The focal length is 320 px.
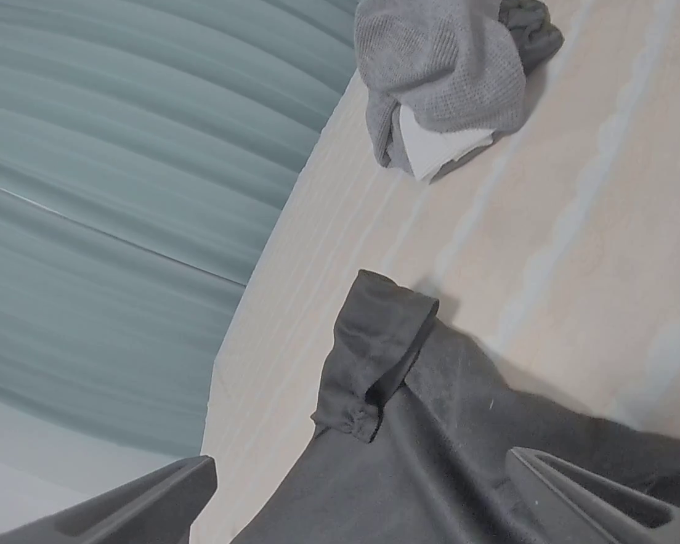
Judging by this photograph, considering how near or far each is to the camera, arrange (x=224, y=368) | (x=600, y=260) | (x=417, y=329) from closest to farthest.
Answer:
(x=600, y=260) → (x=417, y=329) → (x=224, y=368)

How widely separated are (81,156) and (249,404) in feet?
4.503

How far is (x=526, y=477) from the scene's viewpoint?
0.070 m

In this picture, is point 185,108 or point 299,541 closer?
point 299,541

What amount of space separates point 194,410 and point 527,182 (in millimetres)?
2177

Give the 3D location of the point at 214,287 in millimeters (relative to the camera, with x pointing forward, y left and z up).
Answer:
(1527, 627, -71)

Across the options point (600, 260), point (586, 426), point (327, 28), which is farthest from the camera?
point (327, 28)

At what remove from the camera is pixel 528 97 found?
204 mm

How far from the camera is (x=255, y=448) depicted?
0.440 meters

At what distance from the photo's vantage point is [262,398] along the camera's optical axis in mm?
501

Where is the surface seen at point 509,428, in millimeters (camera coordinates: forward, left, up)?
(121, -75, -69)

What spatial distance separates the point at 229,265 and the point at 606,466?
1.559m

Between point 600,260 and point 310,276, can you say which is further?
point 310,276

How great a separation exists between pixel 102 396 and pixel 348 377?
222.4 centimetres

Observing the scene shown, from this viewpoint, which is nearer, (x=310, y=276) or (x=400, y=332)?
(x=400, y=332)

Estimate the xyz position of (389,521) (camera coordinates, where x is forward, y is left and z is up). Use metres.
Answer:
(0.158, -0.029, -0.151)

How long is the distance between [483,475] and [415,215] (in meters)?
0.221

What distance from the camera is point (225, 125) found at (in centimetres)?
125.1

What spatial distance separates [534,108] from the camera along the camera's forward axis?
194 millimetres

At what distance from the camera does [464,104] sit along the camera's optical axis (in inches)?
7.73

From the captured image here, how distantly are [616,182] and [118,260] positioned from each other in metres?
1.740

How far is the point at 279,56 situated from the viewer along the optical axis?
1.177 meters

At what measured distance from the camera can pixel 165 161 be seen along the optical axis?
4.115 feet
